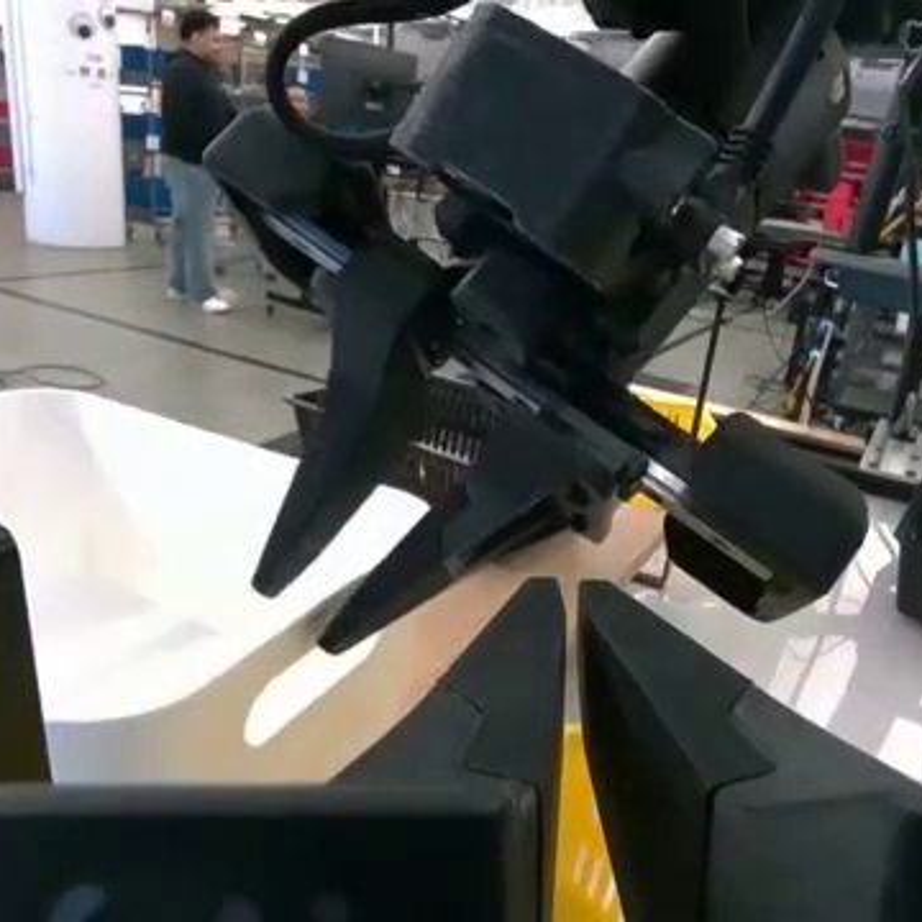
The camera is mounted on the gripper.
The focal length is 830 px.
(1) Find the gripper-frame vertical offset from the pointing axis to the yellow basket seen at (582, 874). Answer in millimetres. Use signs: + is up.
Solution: -158
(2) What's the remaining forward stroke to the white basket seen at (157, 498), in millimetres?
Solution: 245
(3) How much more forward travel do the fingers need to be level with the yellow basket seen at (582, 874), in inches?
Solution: 4.3
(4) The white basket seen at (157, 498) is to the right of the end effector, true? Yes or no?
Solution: no
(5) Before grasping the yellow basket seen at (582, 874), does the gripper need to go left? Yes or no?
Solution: no
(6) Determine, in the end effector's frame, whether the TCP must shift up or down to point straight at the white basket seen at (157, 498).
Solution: down
